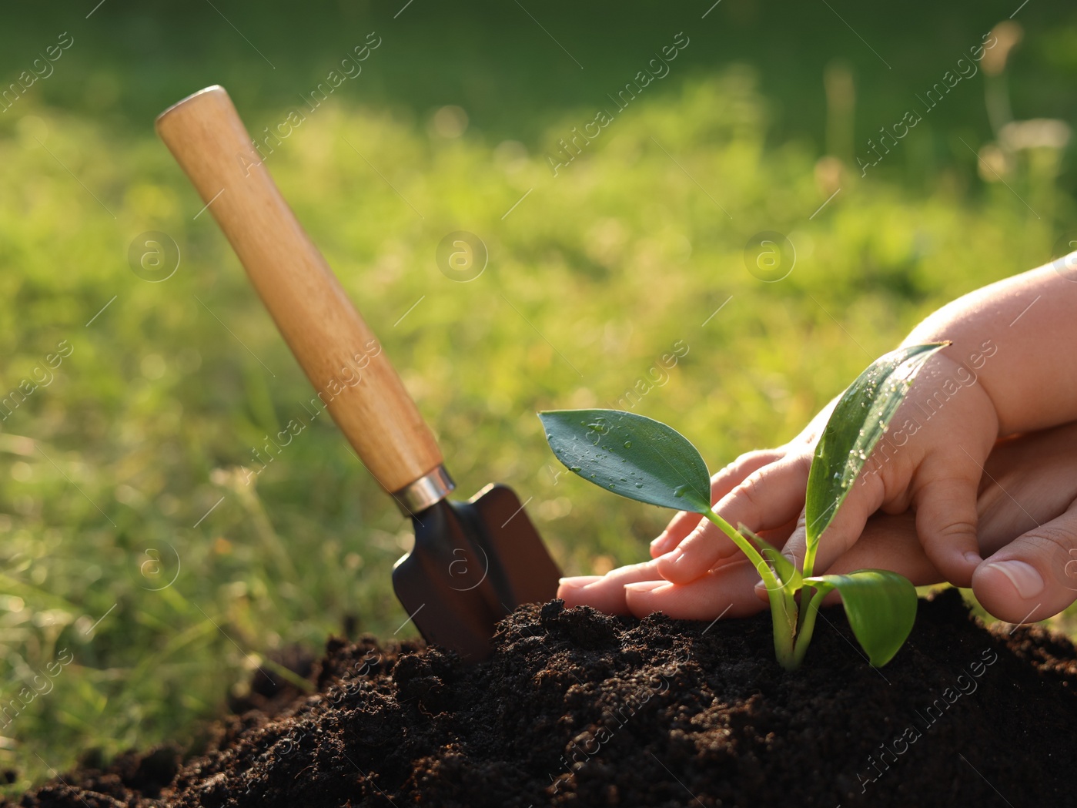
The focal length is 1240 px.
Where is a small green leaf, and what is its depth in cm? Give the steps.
Pixel: (856, 434)
Endpoints: (804, 567), (913, 345)
Size in the image = sqrt((913 - 804)^2 + (567 - 345)^2) = 247 px
Physical size: about 6.9 cm
Distance = focal length * physical size / size in the image = 1240 * 6.9 / 247 = 34.6 cm
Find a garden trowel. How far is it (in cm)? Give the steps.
Pixel: (362, 396)
Endpoints: (185, 100), (500, 618)
Size in the image = sqrt((500 - 185)^2 + (618 - 100)^2) = 606 px
Physical size: about 21.2 cm
Distance = focal length * physical size / size in the image = 1240 * 21.2 / 606 = 43.4 cm
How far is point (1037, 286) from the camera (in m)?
0.40
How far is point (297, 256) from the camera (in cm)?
43.5
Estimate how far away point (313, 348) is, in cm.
43.4
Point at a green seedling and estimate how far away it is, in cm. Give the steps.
Pixel: (831, 480)
Endpoints: (543, 413), (913, 587)
Size in the image = sqrt((913 - 543)^2 + (587 - 413)^2) = 409 px
Physical size: about 11.6 cm
Distance = focal length * physical size / size in the image = 1240 * 11.6 / 409 = 35.2 cm
